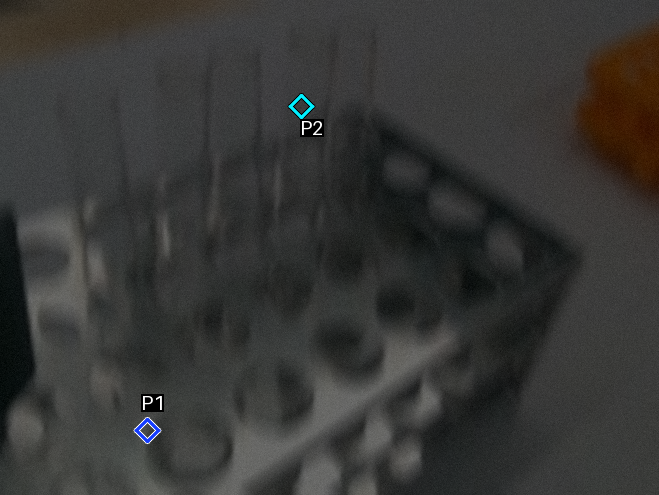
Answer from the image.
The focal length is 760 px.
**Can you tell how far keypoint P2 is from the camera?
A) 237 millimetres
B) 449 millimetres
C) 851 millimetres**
A) 237 millimetres

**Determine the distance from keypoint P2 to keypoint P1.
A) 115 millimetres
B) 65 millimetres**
A) 115 millimetres

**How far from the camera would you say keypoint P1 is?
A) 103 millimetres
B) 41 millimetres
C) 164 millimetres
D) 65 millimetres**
C) 164 millimetres

